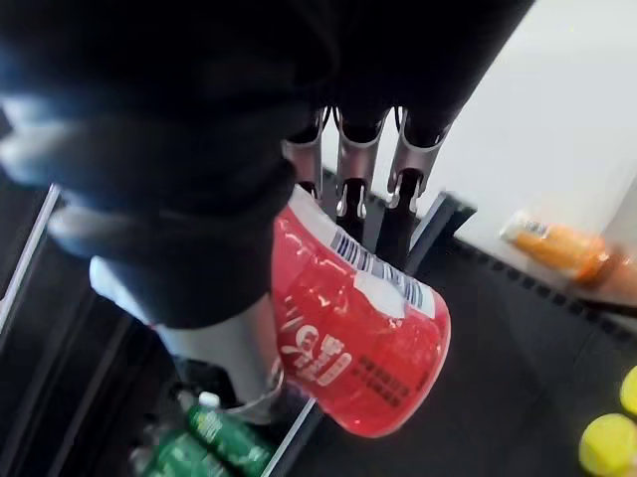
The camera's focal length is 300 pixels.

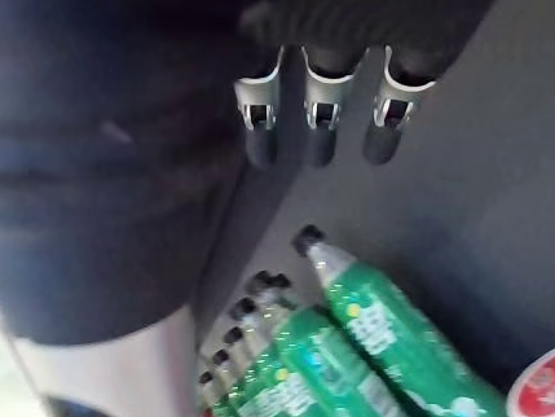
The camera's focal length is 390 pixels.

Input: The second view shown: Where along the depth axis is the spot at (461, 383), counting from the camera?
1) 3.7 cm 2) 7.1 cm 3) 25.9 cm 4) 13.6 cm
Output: 3
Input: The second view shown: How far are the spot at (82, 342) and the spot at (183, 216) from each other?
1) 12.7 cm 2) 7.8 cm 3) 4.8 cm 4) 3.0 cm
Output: 4
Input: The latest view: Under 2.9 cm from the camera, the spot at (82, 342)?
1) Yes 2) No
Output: 2
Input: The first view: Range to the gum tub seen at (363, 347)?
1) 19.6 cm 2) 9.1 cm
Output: 2
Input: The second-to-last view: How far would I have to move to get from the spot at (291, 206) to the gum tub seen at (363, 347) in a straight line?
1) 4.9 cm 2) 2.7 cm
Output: 1
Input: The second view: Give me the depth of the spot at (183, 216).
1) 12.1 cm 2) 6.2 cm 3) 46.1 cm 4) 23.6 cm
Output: 2
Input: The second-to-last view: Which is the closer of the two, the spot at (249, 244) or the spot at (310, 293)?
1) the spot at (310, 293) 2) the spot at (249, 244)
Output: 2
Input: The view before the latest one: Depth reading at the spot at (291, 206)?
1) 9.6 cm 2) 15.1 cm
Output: 1
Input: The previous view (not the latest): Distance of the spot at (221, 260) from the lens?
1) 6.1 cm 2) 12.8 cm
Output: 1
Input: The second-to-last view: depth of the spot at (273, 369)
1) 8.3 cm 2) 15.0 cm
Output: 1
